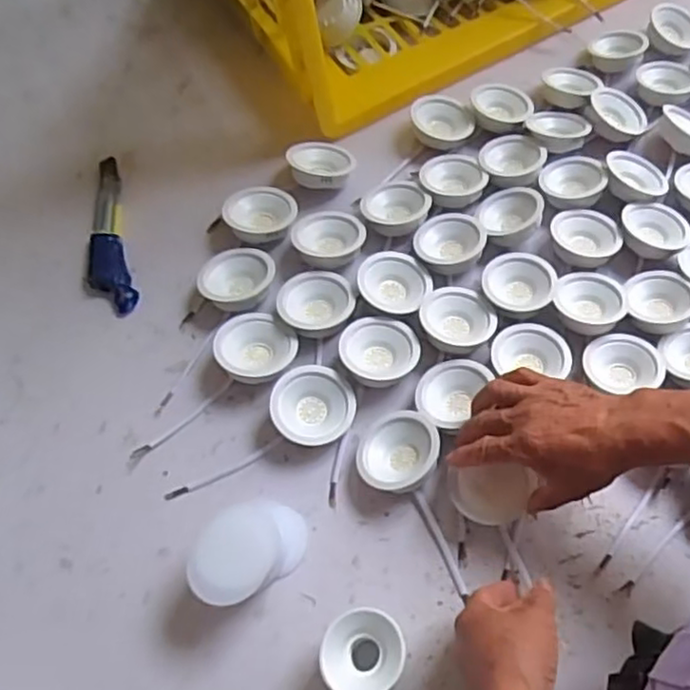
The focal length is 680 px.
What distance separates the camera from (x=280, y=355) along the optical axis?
0.637 m

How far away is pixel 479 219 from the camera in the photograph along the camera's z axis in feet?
2.286

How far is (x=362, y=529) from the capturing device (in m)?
0.582

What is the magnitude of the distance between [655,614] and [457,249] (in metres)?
0.379

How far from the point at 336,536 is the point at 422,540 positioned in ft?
0.236

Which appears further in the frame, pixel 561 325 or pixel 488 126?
pixel 488 126

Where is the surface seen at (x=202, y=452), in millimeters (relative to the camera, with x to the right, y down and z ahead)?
(-121, 95, 636)

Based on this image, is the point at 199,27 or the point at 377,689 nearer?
the point at 377,689

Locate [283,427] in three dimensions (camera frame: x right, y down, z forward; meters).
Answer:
(-0.048, 0.070, 0.600)

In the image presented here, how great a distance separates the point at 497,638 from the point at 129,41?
2.709 feet

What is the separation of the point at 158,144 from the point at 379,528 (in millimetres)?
504

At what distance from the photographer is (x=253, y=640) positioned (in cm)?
55.9

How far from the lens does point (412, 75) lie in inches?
31.19

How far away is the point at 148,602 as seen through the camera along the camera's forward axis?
0.587 metres

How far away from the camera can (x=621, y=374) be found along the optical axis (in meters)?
0.600

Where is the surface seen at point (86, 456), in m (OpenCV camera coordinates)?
(-0.219, 0.097, 0.644)

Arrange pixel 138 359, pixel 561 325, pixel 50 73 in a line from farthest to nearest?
1. pixel 50 73
2. pixel 138 359
3. pixel 561 325

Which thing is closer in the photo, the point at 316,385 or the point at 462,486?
the point at 462,486

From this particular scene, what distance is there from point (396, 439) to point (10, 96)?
632 millimetres

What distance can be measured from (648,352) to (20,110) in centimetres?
75.7

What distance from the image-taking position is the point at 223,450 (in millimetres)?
635

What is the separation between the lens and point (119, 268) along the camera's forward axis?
0.729 m

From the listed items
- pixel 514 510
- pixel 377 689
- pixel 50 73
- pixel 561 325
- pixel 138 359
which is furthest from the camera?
pixel 50 73
